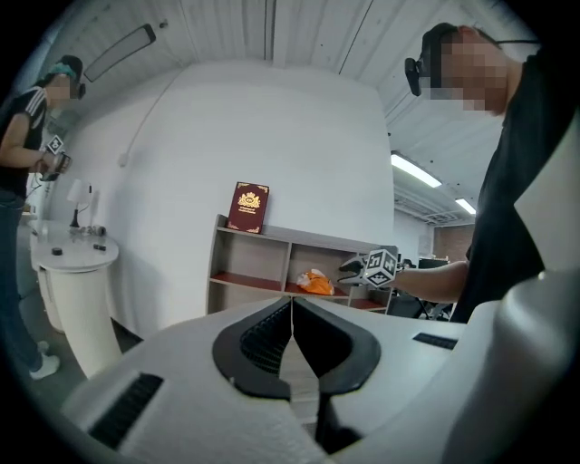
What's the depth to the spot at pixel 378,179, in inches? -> 30.3 in
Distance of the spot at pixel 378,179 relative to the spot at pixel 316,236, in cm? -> 57.0 cm
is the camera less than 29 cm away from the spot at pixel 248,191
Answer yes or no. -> no
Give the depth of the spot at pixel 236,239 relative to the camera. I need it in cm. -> 65.2 cm
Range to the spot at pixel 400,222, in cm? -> 352.7 cm
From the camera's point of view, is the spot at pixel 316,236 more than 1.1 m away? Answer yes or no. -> no
